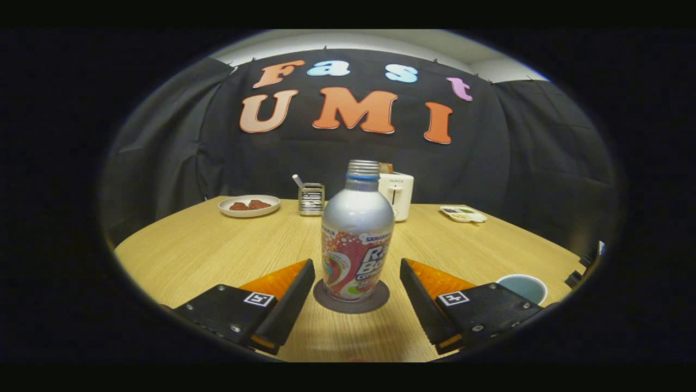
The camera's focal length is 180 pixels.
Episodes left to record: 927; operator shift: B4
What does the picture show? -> A wide-angle view of a gripper facing an open metal bottle on a wooden table, with a plate, a wire holder and a white appliance further back.
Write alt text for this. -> A silver metal bottle stands on a wooden table between two gripper fingers, with colorful letters on a black backdrop behind it.
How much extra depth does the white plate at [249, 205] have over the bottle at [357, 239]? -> 36.6 centimeters
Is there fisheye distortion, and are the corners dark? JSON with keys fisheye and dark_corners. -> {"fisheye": true, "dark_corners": true}
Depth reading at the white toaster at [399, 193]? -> 46.8 centimeters
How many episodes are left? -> 927 episodes
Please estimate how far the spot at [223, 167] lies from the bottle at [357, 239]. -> 101.8 centimeters
